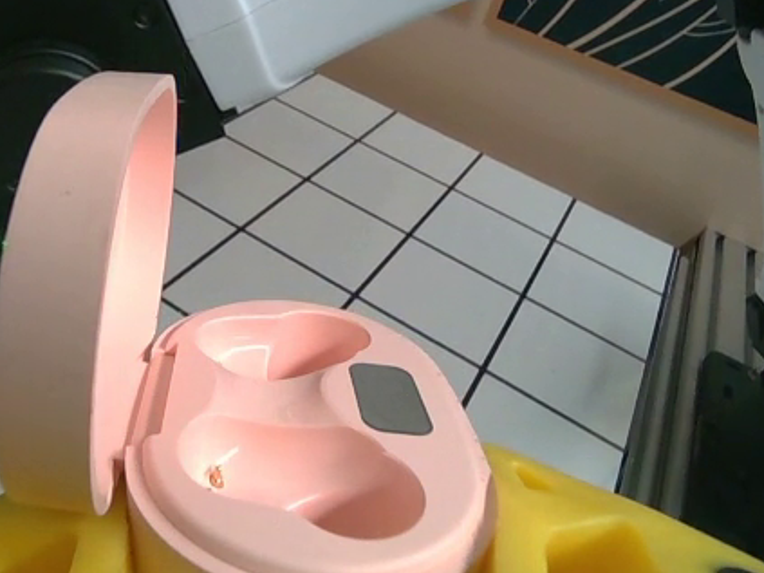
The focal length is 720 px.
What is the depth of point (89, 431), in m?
0.06
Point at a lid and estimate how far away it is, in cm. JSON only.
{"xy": [82, 270], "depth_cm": 5.9}
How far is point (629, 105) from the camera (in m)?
0.70
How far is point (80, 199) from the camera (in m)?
0.06
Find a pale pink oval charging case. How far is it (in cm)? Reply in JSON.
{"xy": [295, 450], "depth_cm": 7.9}
